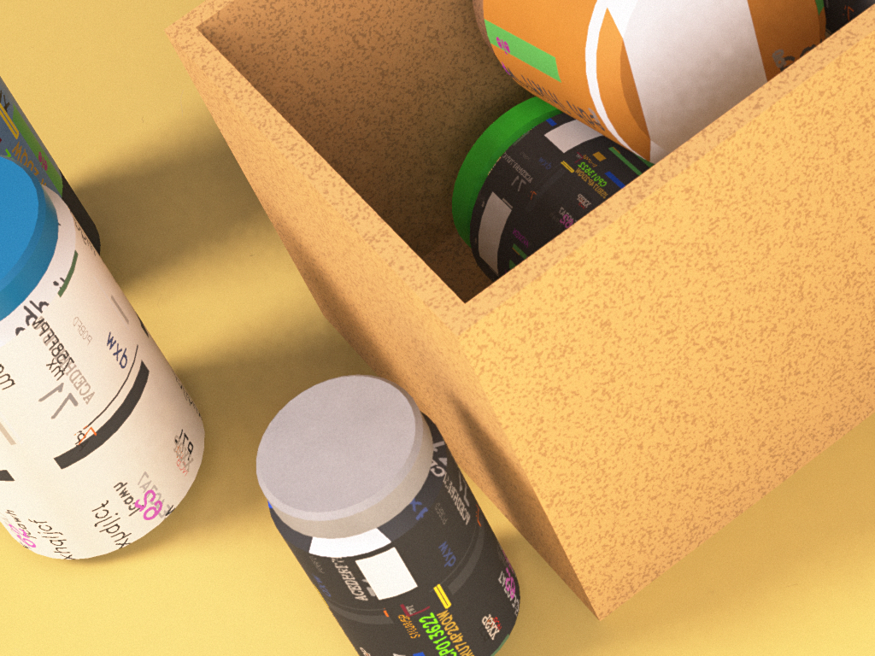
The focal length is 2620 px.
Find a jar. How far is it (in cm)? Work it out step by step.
Position in the image: (386, 523)
Opposite edges: (305, 573), (468, 486)
Size in pixels = √((468 - 305)² + (573 - 486)²) = 185 px
Actual size ≈ 6.3 cm
Distance from the camera = focal length · actual size / size in pixels = 2620 · 6.3 / 185 = 89.2 cm
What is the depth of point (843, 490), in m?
0.934
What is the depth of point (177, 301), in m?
1.095
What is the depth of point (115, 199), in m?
1.144
